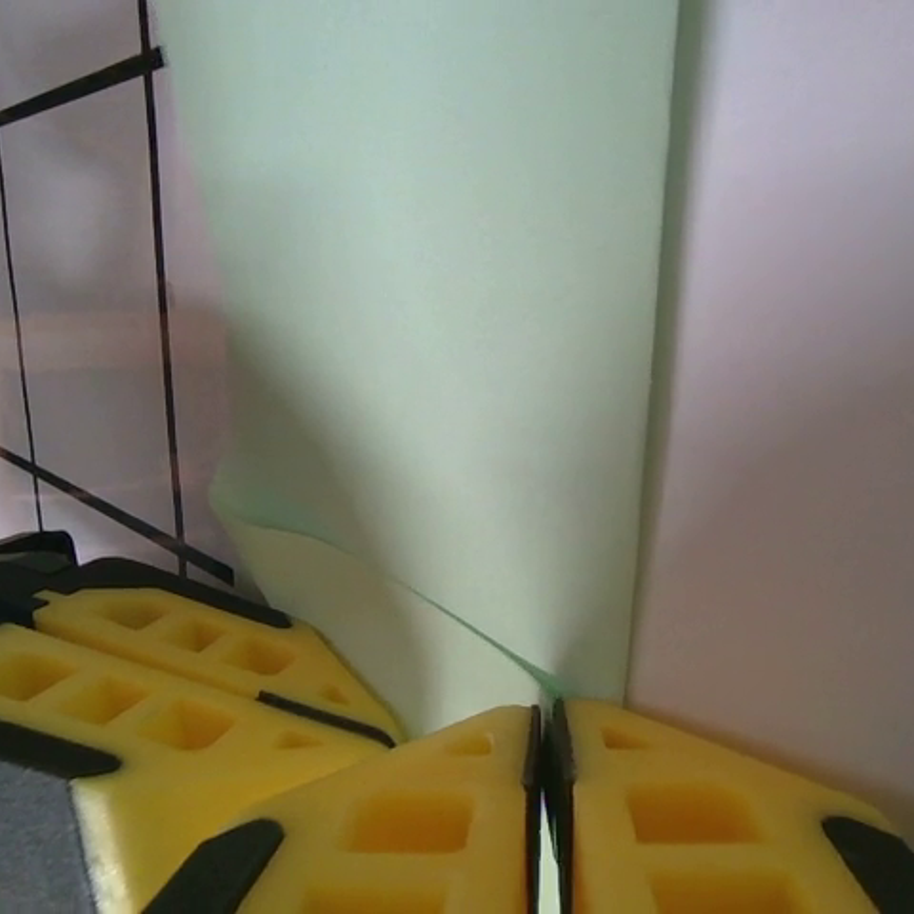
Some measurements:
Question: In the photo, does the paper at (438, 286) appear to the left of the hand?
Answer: yep

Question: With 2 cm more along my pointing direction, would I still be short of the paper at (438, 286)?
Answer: yep

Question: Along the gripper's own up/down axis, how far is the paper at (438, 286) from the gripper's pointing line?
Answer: up 4.9 cm

